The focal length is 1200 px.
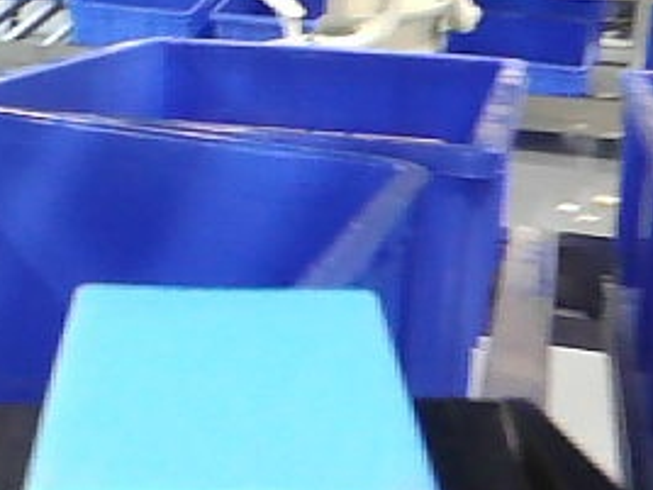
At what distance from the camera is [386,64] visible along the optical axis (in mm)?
1033

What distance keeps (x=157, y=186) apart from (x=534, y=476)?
54.5 centimetres

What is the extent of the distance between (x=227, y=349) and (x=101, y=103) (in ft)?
2.88

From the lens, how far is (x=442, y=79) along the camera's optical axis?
1.02 meters

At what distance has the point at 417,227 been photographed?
63.2cm

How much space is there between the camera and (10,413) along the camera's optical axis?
0.345ft

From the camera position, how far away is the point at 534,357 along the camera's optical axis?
0.78 meters

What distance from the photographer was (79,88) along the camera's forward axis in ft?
2.99

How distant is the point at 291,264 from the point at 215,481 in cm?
54.0

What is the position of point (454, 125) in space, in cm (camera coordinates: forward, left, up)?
(102.8, -10.9, 10.3)

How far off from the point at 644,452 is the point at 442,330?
13.4 centimetres

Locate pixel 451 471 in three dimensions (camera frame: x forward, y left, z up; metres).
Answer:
(0.103, -0.010, -0.019)

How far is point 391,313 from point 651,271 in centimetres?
16.8

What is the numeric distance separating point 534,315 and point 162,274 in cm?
32.3

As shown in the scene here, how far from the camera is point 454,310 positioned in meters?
0.67

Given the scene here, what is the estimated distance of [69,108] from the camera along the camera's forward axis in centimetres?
89.9

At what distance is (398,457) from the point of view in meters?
0.09

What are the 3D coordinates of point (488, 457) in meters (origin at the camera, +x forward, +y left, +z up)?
(0.103, -0.013, -0.018)
